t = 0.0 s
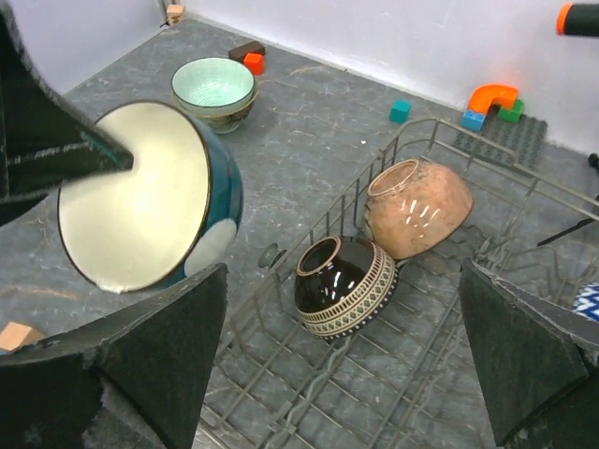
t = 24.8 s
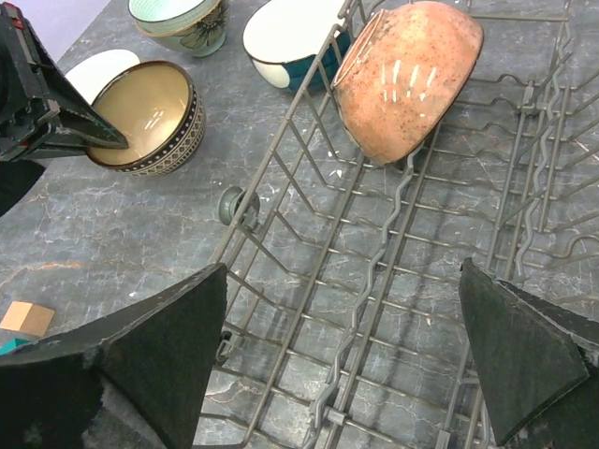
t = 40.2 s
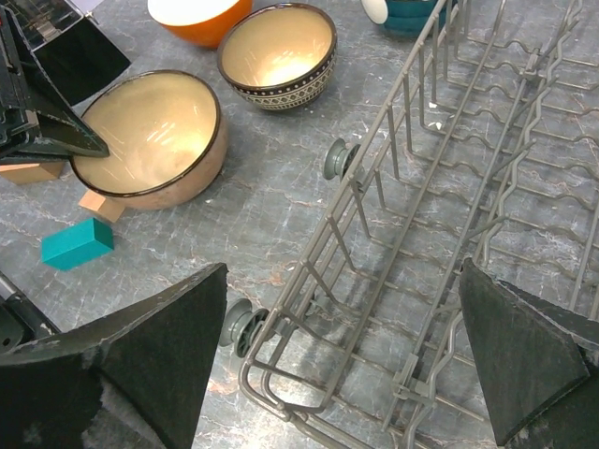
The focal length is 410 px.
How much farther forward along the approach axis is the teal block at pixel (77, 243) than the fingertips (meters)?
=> 0.124 m
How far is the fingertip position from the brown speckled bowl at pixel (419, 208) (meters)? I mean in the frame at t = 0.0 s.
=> 0.266 m
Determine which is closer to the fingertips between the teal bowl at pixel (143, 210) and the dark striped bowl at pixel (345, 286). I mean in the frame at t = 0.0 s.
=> the teal bowl
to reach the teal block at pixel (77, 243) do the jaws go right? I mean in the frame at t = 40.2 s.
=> no
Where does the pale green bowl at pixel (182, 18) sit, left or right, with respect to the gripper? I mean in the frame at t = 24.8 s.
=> left
